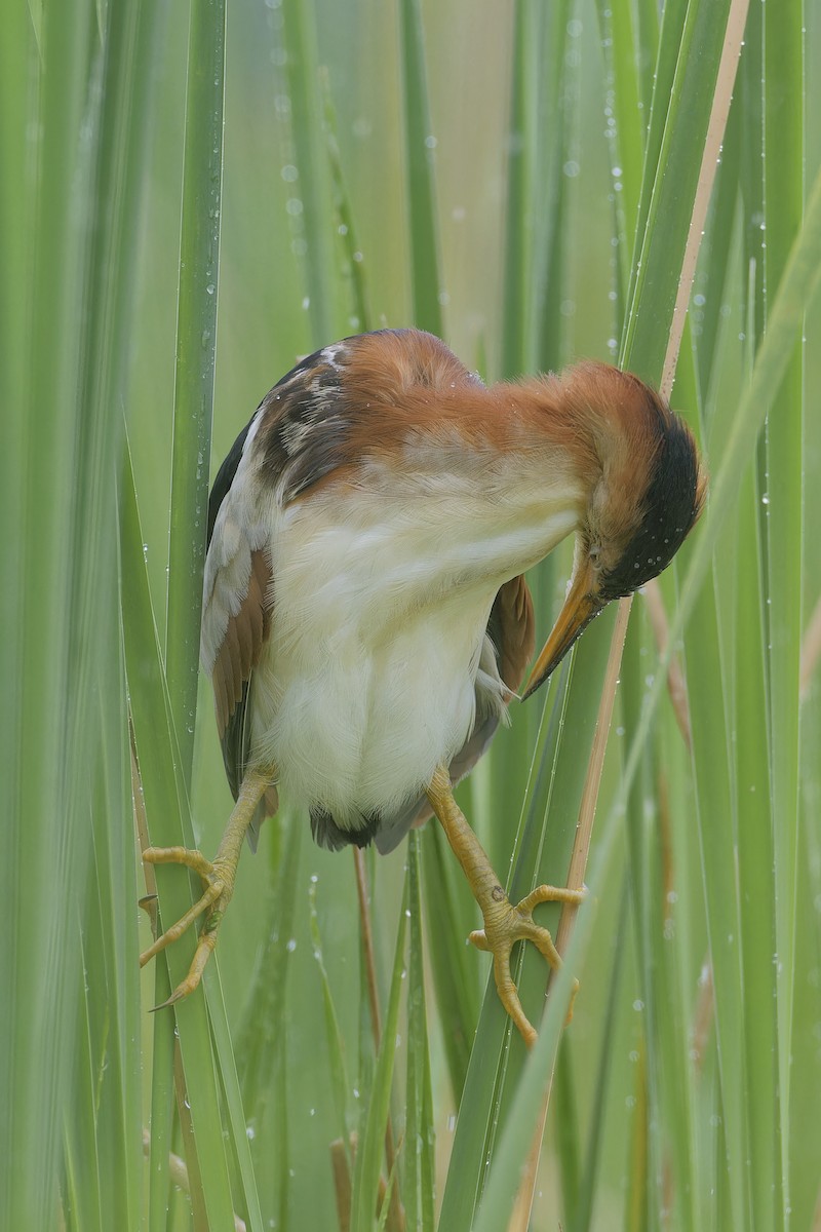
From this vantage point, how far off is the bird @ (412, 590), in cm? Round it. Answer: About 51 cm.
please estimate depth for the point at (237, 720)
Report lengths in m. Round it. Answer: About 0.57 m.
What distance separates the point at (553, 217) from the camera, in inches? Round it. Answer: About 19 in.
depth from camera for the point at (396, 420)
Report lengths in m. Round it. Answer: About 0.51 m.
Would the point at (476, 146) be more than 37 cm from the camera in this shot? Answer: Yes.
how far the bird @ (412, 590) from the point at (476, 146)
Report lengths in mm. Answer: About 205 mm.
